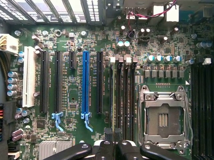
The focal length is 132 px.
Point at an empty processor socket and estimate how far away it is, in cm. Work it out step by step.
Position in the image: (163, 116)
Opposite edges: (144, 117), (185, 115)
Size in pixels = √((185 − 144)² + (117 − 115)²) = 41 px
Real size ≈ 6.2 cm
Depth = focal length × real size ÷ size in pixels = 132 × 6.2 ÷ 41 = 20.0 cm
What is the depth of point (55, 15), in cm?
17.8
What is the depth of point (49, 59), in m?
0.199
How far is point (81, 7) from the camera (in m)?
0.158
